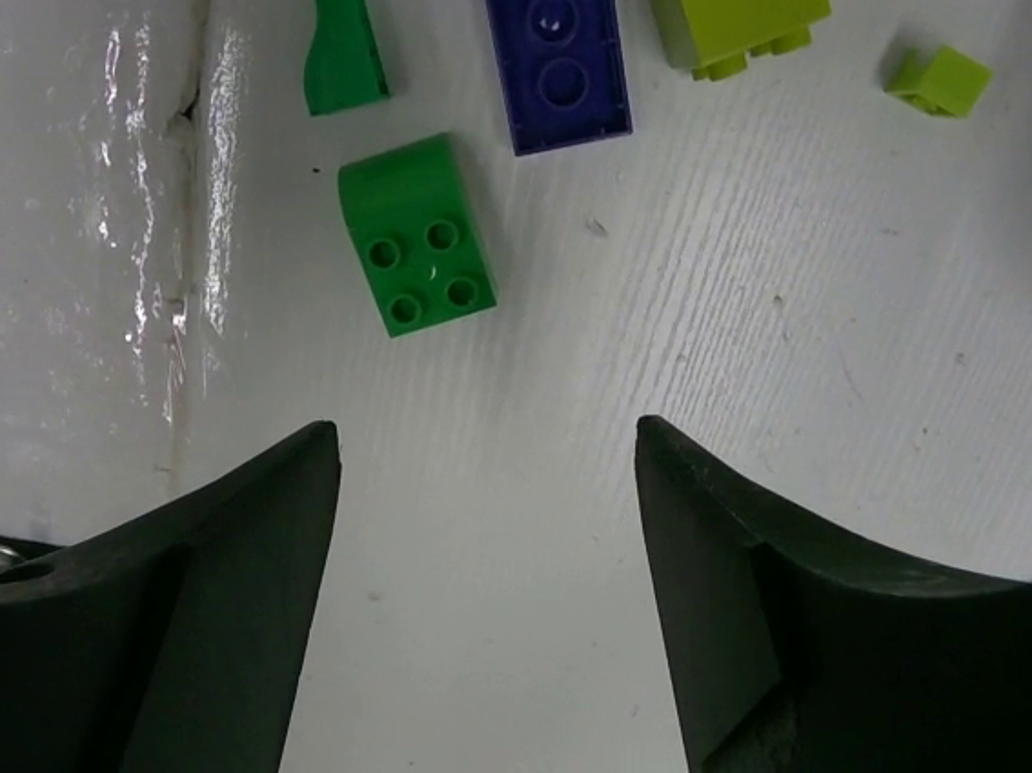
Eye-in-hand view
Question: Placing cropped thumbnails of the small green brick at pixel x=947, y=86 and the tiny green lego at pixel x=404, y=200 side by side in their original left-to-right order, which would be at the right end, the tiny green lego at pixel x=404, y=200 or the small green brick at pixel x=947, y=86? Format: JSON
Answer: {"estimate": "the small green brick"}

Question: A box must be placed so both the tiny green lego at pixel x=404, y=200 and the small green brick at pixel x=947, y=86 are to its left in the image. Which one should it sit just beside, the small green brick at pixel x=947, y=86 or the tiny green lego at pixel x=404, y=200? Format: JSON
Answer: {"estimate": "the small green brick"}

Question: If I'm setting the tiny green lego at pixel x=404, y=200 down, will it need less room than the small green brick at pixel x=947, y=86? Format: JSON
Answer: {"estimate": "no"}

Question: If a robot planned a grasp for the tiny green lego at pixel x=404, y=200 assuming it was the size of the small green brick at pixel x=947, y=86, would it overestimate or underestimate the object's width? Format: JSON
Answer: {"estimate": "underestimate"}

